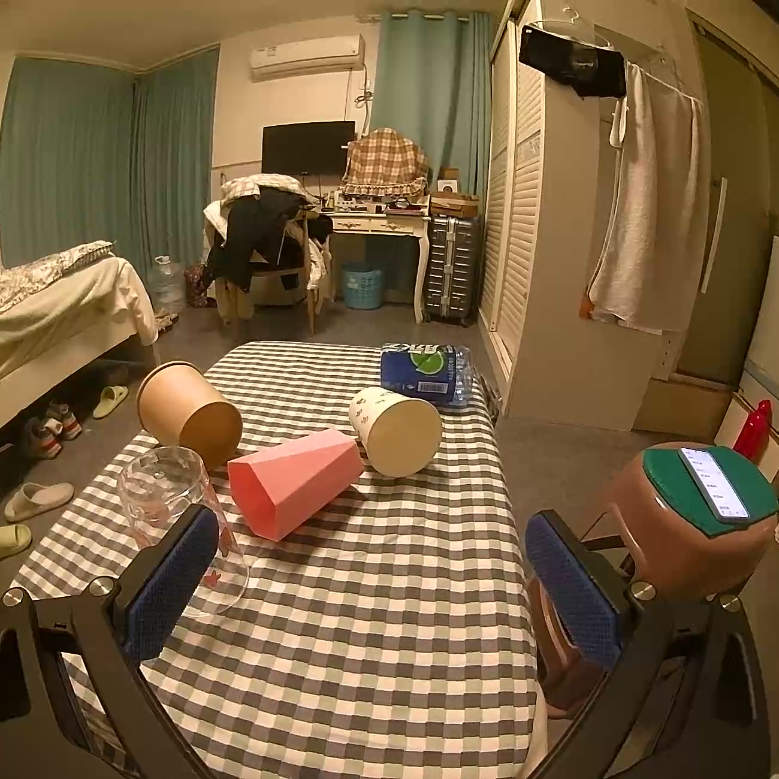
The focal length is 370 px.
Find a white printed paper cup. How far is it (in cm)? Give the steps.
Location: (398, 428)
Opposite edges: (380, 472), (403, 395)
Size in the image = sqrt((403 - 380)^2 + (472 - 395)^2) = 80 px
Actual size: about 6.8 cm
Distance from the camera = focal length * actual size / size in the image = 370 * 6.8 / 80 = 31.4 cm
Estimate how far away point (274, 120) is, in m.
2.167
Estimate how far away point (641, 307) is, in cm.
100.4
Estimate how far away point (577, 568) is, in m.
0.074
